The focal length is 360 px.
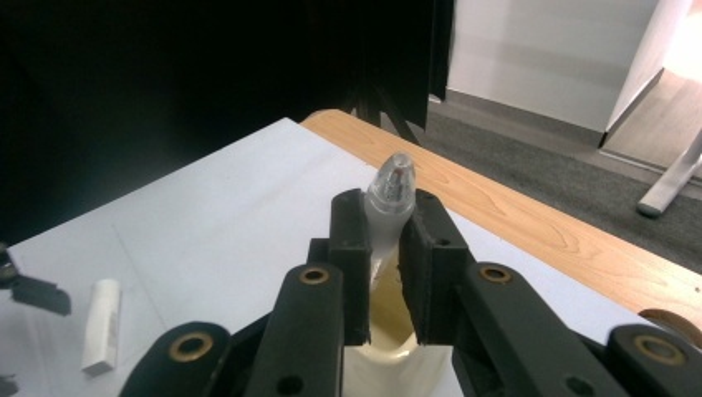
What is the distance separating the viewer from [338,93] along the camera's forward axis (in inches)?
61.05

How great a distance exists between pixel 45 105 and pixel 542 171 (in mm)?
1580

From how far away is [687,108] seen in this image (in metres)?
1.59

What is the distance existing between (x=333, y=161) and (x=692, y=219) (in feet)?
4.22

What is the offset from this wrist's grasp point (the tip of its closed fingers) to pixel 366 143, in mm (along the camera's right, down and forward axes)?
(17, -92, 448)

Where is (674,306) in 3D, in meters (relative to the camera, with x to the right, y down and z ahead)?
(0.285, 0.096, 0.314)

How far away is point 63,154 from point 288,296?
117.5 cm

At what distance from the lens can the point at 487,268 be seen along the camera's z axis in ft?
0.24

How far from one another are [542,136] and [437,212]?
168.8 centimetres

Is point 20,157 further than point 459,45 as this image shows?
No

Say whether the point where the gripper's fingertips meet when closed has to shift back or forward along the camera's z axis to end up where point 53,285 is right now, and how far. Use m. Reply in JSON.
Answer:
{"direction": "forward", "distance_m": 0.161}

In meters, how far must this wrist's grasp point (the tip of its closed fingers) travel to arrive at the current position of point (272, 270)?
0.28

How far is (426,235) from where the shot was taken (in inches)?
3.21

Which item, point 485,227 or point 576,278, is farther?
point 485,227

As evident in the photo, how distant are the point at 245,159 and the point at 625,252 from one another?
473mm

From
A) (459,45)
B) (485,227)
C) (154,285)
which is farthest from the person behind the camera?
(459,45)

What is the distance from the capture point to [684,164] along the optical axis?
1.26 metres

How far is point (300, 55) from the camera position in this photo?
1.37m

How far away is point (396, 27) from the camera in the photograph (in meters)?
1.23

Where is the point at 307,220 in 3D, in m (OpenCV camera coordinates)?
(-0.050, 0.027, 0.416)

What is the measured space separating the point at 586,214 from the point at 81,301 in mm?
1348

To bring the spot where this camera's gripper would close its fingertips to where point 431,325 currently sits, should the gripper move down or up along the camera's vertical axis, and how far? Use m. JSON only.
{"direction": "down", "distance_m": 0.022}

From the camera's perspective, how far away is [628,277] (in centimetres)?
34.1

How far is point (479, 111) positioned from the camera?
5.709 ft

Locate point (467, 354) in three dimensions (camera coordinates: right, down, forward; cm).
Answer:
(2.4, 3.2, 7.3)

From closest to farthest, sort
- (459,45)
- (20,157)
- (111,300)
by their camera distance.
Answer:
(111,300) → (20,157) → (459,45)
